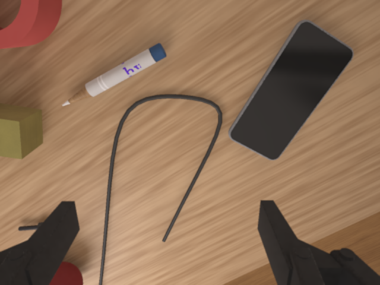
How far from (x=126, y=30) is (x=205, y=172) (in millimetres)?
194

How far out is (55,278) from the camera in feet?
1.23

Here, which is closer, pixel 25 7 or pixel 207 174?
pixel 25 7

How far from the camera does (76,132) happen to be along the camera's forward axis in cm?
34.3

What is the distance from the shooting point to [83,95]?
12.25 inches

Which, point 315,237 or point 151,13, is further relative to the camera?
point 315,237

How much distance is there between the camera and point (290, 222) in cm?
39.4

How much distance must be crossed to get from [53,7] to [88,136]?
14.5 centimetres

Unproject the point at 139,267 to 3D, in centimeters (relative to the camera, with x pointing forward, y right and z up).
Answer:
(42.6, -7.8, -19.3)

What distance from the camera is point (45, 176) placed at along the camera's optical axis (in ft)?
1.20

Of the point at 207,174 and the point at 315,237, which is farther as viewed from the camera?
the point at 315,237

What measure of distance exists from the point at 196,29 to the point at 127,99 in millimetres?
111

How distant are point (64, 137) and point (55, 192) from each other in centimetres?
8.4

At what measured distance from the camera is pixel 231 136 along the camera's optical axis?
33.6 centimetres

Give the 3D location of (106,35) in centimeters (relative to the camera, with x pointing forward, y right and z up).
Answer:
(30.0, -9.1, 11.7)

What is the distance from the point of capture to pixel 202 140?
1.137ft

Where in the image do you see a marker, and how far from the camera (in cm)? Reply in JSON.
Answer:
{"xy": [120, 73], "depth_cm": 29.9}

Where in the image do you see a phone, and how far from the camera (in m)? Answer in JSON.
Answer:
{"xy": [290, 89], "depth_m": 0.314}

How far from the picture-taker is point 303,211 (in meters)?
0.39
